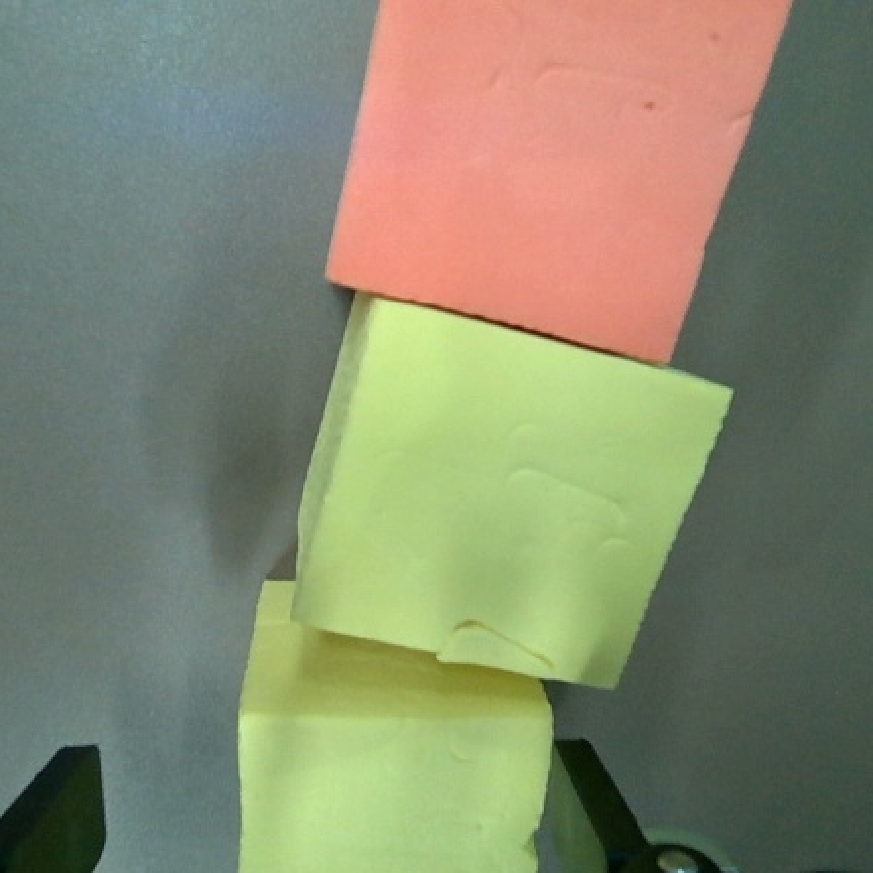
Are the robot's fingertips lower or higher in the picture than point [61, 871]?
Higher.
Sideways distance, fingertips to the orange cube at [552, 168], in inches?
right by 1.5
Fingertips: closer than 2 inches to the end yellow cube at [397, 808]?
Yes.
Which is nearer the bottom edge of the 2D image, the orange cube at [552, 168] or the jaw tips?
The jaw tips.
